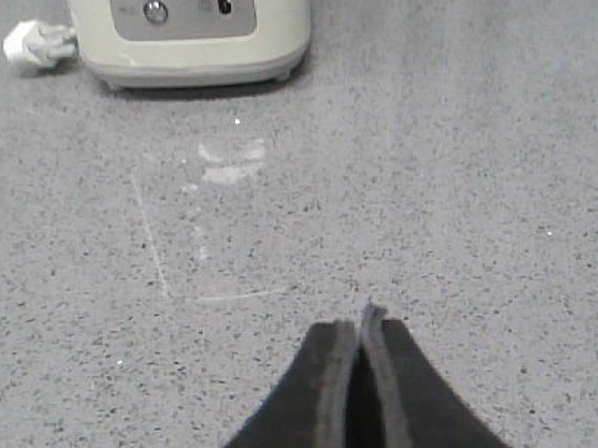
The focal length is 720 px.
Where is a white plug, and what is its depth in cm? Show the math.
Position in the image: (35, 44)
Endpoints: (36, 19), (43, 68)
Span in the image = √((43 - 36)² + (68 - 19)²) = 49 px
Actual span ≈ 3.3 cm
Depth = focal length · actual span / span in the image = 720 · 3.3 / 49 = 48.5 cm
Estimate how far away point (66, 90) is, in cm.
48.4
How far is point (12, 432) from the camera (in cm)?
27.8
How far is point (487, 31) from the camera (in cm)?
55.1
